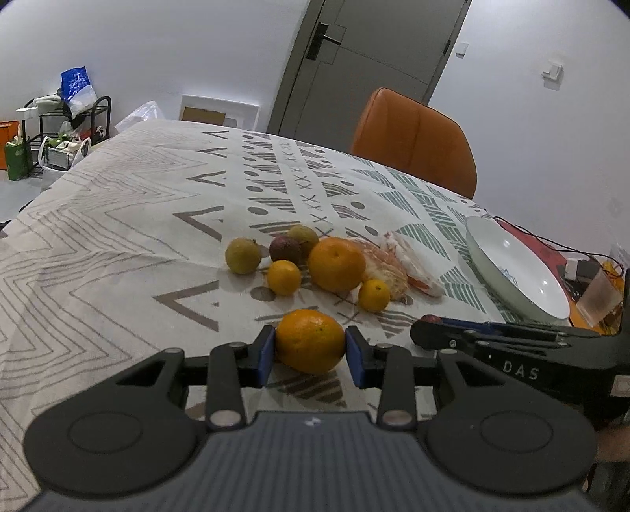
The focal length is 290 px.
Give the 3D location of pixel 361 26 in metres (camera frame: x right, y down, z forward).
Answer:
(0.272, -1.312, 1.216)

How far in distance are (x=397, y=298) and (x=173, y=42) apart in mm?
1721

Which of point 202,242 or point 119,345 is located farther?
point 202,242

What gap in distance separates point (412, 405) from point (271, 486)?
4.1cm

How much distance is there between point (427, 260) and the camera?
12.03 inches

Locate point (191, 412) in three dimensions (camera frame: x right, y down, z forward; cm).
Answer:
(-5.9, 7.3, 12.0)

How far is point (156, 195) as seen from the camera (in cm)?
24.0

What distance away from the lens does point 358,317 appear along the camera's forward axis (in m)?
0.213

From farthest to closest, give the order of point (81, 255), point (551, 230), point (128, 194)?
point (551, 230)
point (128, 194)
point (81, 255)

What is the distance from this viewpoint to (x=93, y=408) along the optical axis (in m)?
0.050

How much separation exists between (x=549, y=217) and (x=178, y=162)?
44.75 inches

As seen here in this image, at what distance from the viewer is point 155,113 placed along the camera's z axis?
1238 millimetres

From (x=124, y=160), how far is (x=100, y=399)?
31.9cm

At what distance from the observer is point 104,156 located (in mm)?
270

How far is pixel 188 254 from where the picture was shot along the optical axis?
7.94 inches

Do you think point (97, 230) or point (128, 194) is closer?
point (97, 230)

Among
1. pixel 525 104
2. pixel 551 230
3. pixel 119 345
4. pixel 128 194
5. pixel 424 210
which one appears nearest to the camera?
pixel 119 345

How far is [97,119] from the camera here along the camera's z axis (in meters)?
1.234

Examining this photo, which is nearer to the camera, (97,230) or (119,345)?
(119,345)

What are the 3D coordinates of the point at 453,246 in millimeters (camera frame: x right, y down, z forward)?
(192, -23, 366)

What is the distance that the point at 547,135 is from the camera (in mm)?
780

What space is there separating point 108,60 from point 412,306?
75.75 inches

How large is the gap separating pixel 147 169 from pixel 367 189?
0.921 feet
